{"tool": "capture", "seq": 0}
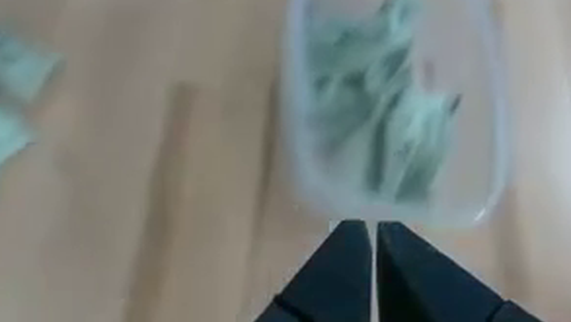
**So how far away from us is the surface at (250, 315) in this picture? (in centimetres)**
25cm.

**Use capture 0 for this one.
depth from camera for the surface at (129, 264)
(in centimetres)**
24cm.

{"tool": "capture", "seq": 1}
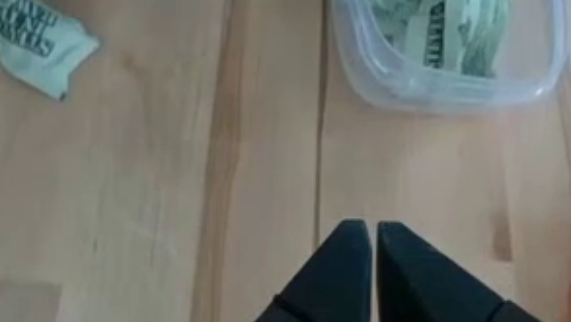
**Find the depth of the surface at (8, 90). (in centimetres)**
24cm.

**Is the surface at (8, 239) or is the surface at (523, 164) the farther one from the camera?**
The surface at (523, 164).

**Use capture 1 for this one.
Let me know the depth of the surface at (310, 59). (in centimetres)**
27cm.

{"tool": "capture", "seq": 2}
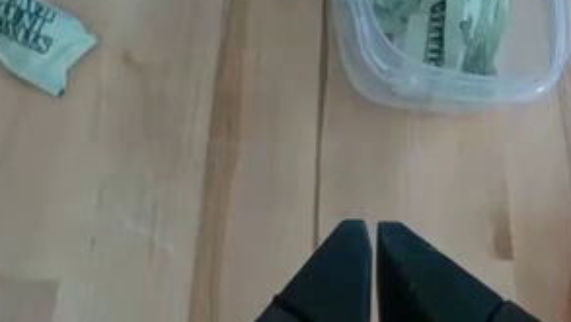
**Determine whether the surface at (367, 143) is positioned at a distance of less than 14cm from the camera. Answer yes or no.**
No.

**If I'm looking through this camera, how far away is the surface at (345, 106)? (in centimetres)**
27cm.

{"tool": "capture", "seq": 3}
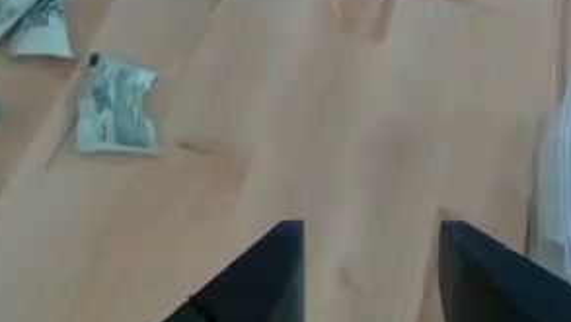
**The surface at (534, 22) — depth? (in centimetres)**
35cm.

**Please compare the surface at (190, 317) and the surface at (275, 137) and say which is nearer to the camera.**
The surface at (190, 317).

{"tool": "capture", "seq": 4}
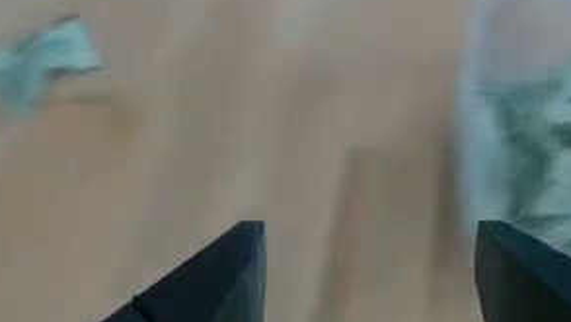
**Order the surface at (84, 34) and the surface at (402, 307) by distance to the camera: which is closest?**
The surface at (402, 307).

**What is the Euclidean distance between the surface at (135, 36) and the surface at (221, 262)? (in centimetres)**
22cm.

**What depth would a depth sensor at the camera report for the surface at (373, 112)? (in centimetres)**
29cm.

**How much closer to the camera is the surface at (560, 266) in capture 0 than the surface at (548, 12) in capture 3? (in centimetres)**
5cm.

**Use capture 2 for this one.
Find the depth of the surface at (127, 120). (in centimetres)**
24cm.

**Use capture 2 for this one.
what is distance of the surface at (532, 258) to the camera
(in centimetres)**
26cm.

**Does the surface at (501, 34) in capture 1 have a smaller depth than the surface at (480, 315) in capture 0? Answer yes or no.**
No.

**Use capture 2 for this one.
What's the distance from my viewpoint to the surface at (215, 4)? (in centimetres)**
27cm.

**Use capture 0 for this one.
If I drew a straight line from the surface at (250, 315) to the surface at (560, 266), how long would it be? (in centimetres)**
16cm.

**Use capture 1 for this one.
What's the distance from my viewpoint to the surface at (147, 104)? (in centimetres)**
25cm.

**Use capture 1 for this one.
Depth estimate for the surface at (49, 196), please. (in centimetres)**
23cm.

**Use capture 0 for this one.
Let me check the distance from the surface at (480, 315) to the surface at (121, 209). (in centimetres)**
19cm.

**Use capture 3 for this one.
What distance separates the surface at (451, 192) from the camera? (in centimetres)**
29cm.

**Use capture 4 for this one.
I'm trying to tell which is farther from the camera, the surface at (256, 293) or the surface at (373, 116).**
The surface at (373, 116).

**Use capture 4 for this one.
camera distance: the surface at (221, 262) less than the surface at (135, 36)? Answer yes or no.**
Yes.

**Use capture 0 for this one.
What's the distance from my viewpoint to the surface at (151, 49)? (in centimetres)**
27cm.

